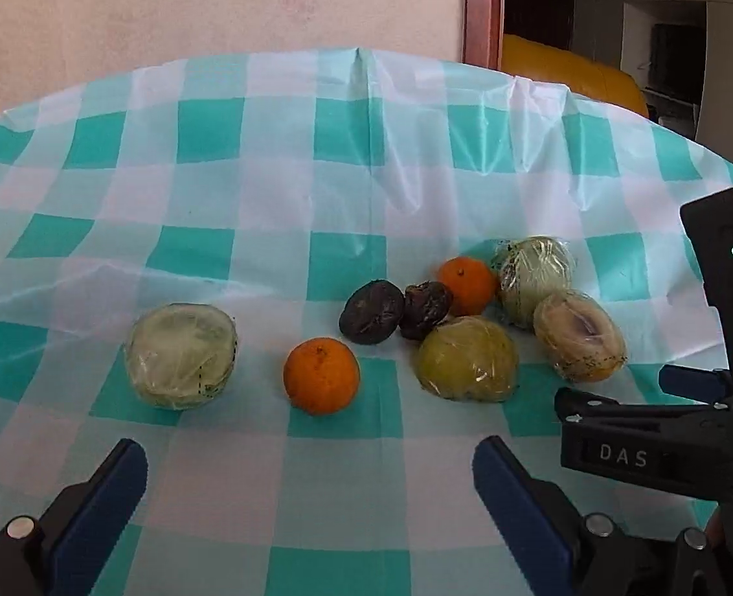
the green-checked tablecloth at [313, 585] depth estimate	12 cm
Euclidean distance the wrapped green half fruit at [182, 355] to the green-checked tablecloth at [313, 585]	12 cm
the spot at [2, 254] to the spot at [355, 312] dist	25 cm
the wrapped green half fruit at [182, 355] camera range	18 cm
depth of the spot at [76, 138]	27 cm
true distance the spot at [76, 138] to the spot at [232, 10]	45 cm
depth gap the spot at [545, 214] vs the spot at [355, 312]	7 cm
